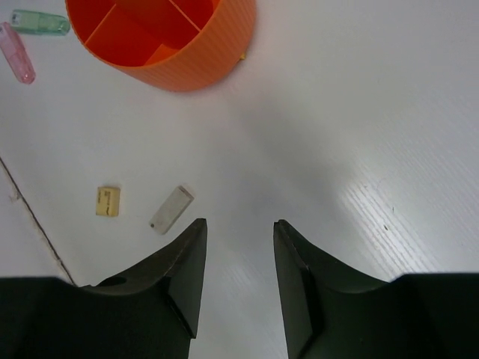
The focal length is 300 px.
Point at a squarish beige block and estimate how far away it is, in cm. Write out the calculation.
Location: (108, 200)
Edge pixels: (106, 215), (109, 186)
Apparent size = √((109 - 106)² + (215 - 186)²) = 29 px
Actual size ≈ 3.3 cm
Distance from the camera = focal length · actual size / apparent size = 300 · 3.3 / 29 = 34.1 cm
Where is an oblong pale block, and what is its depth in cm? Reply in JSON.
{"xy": [173, 210], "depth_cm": 31.0}
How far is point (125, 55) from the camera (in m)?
0.261
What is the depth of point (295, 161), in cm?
28.3
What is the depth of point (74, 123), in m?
0.355
